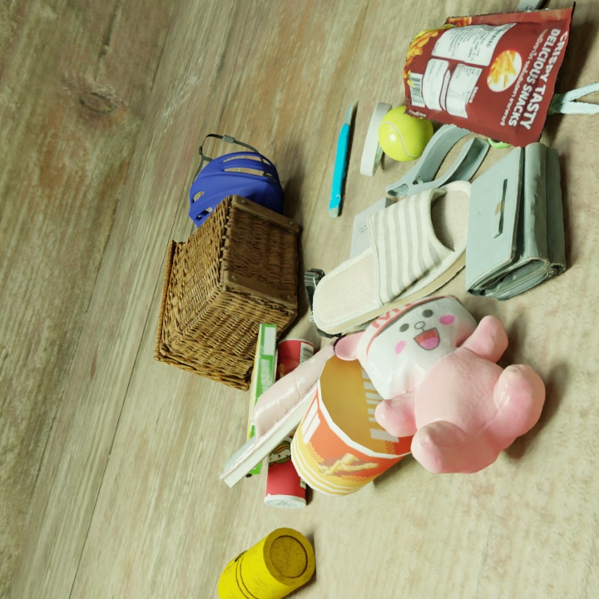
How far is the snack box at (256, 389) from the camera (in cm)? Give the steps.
Opposite edges: (273, 324), (249, 474)
True size across the line of sight ≈ 20.7 cm
Size in pixels = √((273 - 249)² + (474 - 324)²) = 152 px
Focal length ≈ 760 px
Depth = focal length · true size / size in pixels = 760 · 20.7 / 152 = 103.5 cm
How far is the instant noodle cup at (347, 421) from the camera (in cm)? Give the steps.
Opposite edges: (326, 361), (397, 463)
True size across the line of sight ≈ 12.9 cm
Size in pixels = √((397 - 326)² + (463 - 361)²) = 124 px
Depth = focal length · true size / size in pixels = 760 · 12.9 / 124 = 79.1 cm
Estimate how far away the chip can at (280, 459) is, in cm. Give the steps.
Opposite edges: (291, 339), (285, 509)
True size across the line of sight ≈ 22.0 cm
Size in pixels = √((291 - 285)² + (509 - 339)²) = 170 px
Depth = focal length · true size / size in pixels = 760 · 22.0 / 170 = 98.4 cm
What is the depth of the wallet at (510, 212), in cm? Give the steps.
Opposite edges: (513, 149), (522, 293)
True size across the line of sight ≈ 13.3 cm
Size in pixels = √((522 - 513)² + (293 - 149)²) = 144 px
Depth = focal length · true size / size in pixels = 760 · 13.3 / 144 = 70.2 cm
